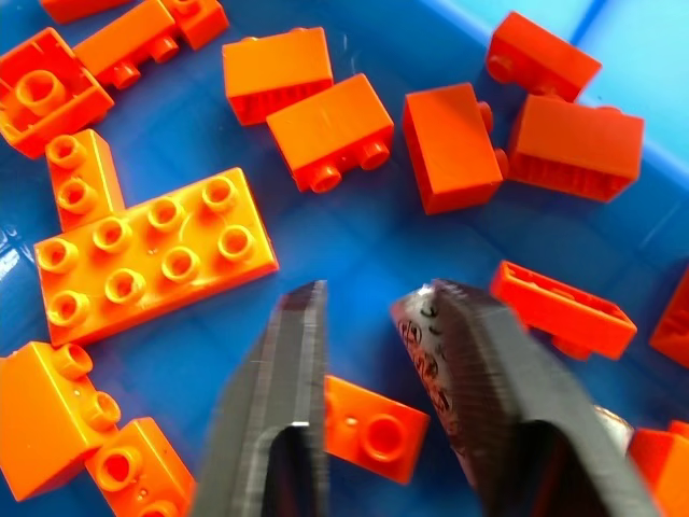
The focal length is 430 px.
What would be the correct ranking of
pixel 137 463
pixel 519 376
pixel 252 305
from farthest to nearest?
pixel 252 305 > pixel 137 463 > pixel 519 376

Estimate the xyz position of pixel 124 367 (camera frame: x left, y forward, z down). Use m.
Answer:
(0.059, 0.116, 0.031)

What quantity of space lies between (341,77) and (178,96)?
5.4 cm

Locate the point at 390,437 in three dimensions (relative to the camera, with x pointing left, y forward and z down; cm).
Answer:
(-1.2, 10.2, 4.4)

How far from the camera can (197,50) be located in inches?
5.64

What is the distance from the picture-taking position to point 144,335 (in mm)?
118

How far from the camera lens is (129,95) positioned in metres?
0.140

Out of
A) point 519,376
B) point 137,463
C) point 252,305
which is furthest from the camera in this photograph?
point 252,305

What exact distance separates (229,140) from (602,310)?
0.378ft

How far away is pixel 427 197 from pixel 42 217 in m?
0.117

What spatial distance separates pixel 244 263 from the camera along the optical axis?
0.368 feet

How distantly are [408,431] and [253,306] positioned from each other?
2.05 inches

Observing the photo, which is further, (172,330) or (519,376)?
(172,330)

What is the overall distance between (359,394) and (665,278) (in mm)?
89

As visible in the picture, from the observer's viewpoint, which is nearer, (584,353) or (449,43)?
(584,353)

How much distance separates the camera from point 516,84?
13.1cm

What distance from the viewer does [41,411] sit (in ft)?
0.329

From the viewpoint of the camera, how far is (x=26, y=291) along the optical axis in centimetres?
12.5

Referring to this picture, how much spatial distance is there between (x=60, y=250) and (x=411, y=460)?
10.7cm

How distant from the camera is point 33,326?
4.79 inches

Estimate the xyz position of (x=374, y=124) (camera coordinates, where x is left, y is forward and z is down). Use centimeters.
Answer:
(-0.9, 11.6, -3.6)

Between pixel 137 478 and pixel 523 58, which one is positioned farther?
pixel 523 58

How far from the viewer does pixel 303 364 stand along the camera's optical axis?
67 millimetres
